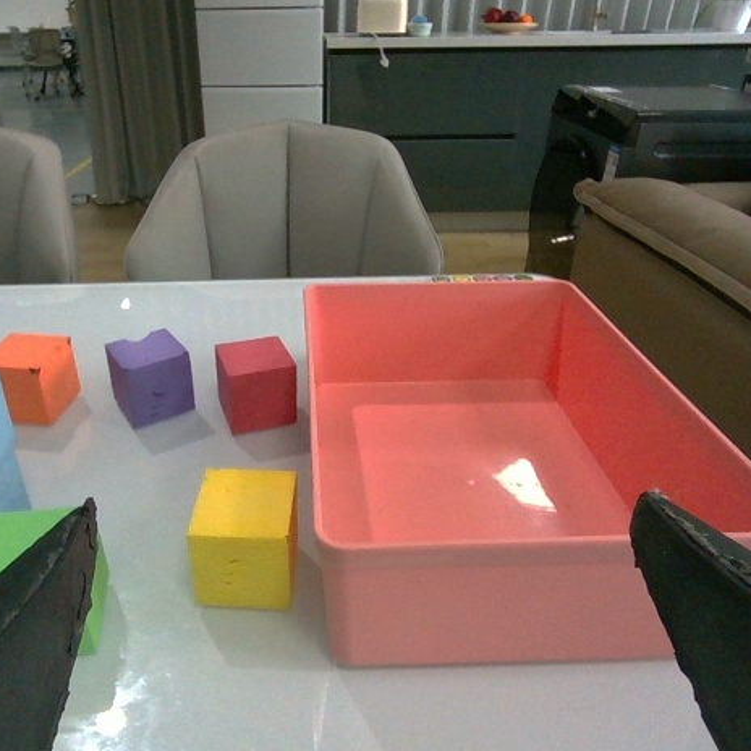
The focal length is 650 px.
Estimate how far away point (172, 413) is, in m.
0.591
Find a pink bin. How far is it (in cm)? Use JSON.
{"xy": [491, 426], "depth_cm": 56.6}
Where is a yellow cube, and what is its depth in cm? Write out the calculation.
Location: (243, 517)
Edges: (239, 605), (246, 469)
Size in the image = √((246 - 239)² + (605 - 469)²) = 136 px
Real size ≈ 8.4 cm
Depth = focal length × real size / size in the image = 650 × 8.4 / 136 = 40.1 cm
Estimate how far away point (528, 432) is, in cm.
55.7
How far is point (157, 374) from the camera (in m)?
0.564
